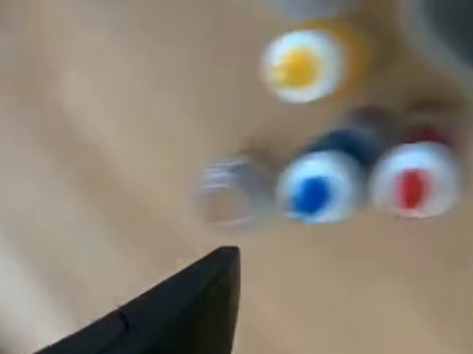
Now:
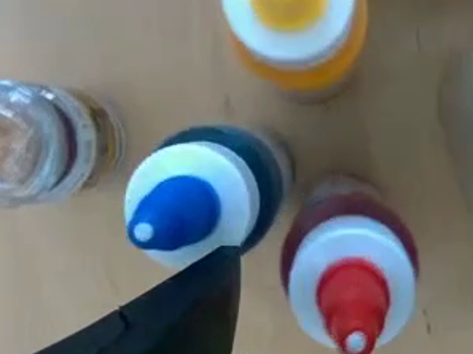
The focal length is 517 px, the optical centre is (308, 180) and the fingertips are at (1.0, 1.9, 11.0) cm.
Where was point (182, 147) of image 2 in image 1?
[301, 164]
